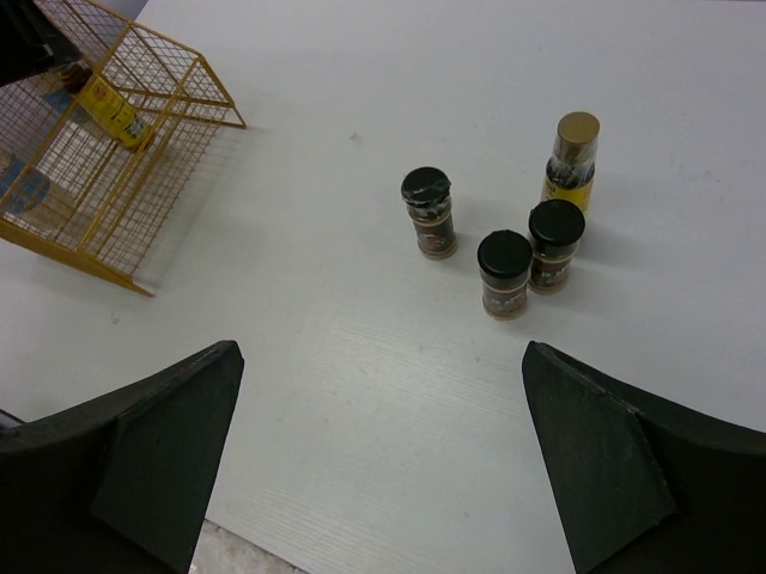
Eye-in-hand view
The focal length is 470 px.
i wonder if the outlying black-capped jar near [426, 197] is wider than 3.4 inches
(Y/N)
N.
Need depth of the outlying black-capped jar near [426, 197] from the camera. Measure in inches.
15.2
